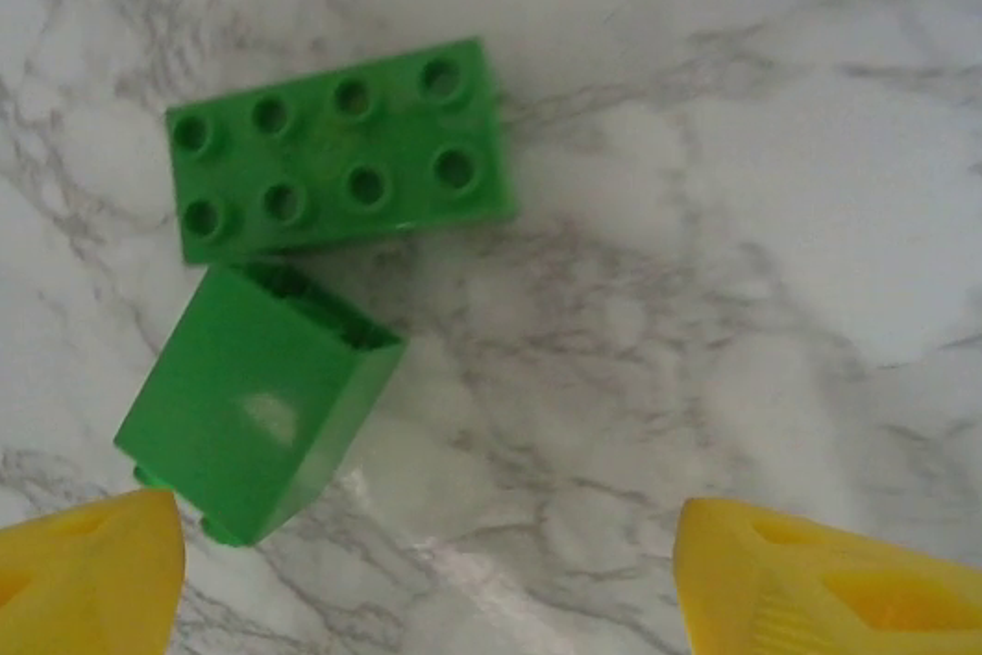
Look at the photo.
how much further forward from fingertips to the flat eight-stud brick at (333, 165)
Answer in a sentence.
For the fingertips to be even with the flat eight-stud brick at (333, 165), the arm must advance 5.6 centimeters.

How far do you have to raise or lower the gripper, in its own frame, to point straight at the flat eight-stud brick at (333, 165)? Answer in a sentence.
The up/down offset of the flat eight-stud brick at (333, 165) from the tool axis, in the tool frame, is 3.1 centimeters up.

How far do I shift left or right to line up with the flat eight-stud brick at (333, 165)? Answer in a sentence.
Measured sideways from the fingers, the position of the flat eight-stud brick at (333, 165) is 1.8 centimeters left.

